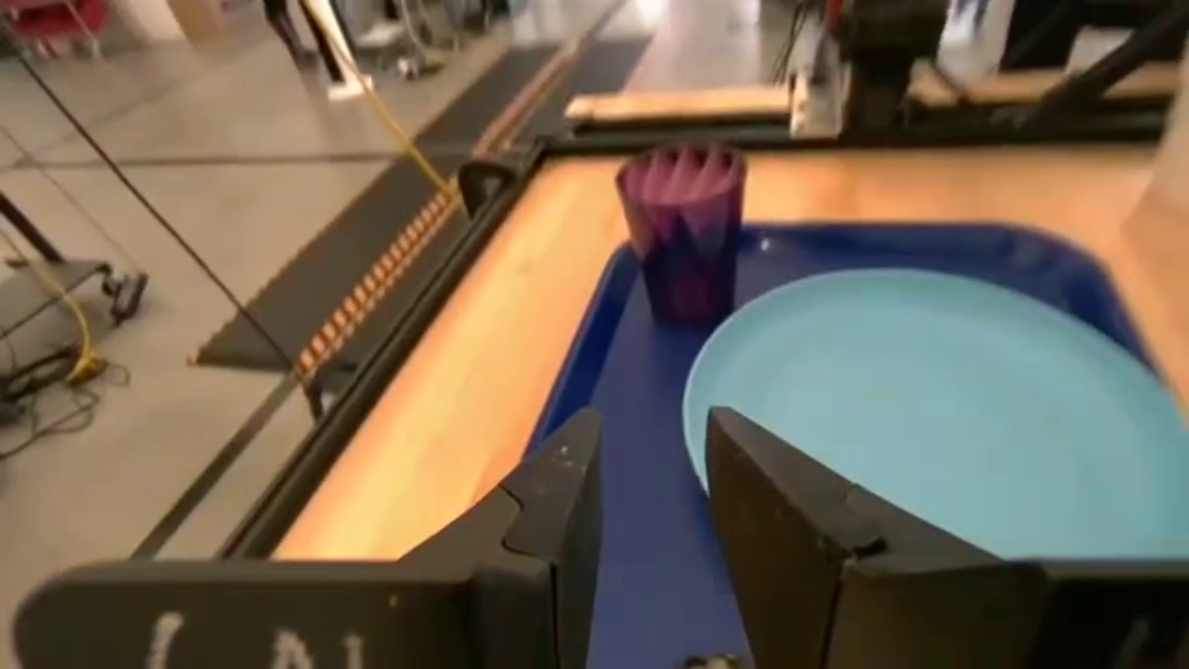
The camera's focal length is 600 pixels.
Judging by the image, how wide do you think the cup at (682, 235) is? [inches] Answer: roughly 2.9 in
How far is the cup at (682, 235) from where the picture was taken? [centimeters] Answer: Around 39.6 cm.
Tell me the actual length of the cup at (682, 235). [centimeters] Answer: 12.6 cm end to end.
